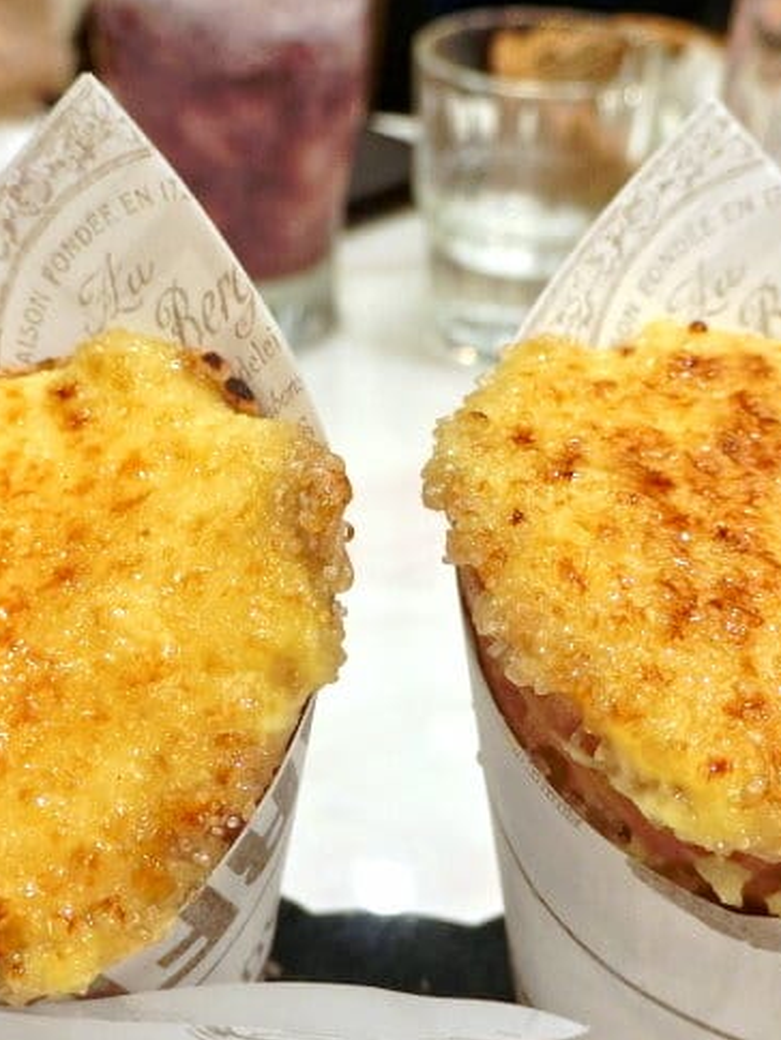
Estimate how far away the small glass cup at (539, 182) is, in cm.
39.3
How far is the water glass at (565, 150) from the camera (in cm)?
39.3
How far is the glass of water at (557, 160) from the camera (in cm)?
39.3
